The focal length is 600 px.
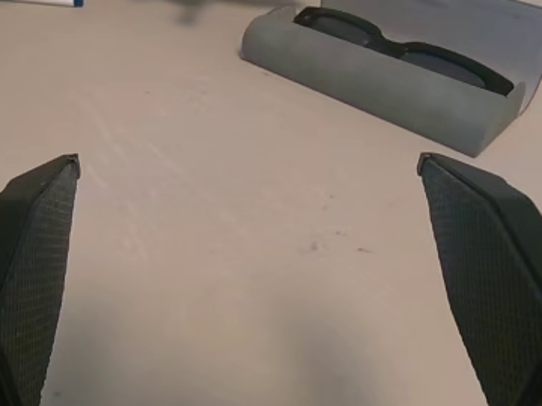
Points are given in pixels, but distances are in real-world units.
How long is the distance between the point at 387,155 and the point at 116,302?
0.170 metres

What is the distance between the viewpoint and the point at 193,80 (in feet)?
1.177

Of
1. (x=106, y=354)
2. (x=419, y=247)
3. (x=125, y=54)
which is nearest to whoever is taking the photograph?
(x=106, y=354)

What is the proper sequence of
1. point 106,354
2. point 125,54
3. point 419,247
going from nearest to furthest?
point 106,354
point 419,247
point 125,54

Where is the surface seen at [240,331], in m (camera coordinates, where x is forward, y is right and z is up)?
(0.229, -0.012, -0.048)

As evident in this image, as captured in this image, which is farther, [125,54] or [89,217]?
[125,54]

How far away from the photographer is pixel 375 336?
0.238 metres

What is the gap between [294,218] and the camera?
0.280 metres

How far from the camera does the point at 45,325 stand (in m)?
0.101

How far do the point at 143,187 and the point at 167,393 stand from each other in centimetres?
10.6

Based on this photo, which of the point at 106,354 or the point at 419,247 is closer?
the point at 106,354

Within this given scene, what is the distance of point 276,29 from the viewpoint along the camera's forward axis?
360mm

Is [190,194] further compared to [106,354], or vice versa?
[190,194]

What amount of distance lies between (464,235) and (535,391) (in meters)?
0.032

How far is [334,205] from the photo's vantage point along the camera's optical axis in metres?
0.292

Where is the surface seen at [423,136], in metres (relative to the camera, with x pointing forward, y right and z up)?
(0.342, 0.085, 0.038)

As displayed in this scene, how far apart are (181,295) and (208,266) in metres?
0.019

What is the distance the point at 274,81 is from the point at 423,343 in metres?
0.192

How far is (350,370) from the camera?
22.5cm

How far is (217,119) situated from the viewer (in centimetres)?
33.0

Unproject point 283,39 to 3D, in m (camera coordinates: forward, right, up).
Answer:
(0.358, 0.008, 0.100)

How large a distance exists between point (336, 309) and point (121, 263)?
8.8 cm

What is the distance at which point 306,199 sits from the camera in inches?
11.48
